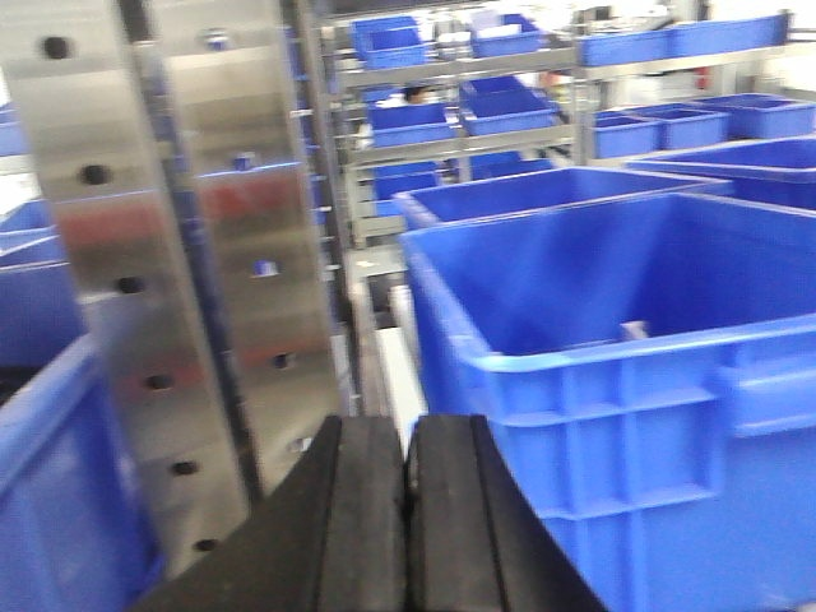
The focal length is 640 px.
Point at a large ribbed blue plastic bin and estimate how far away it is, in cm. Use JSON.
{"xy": [502, 196], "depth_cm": 114.8}
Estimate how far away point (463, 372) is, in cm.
32.9
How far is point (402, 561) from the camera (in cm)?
7.6
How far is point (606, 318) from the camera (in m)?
0.718
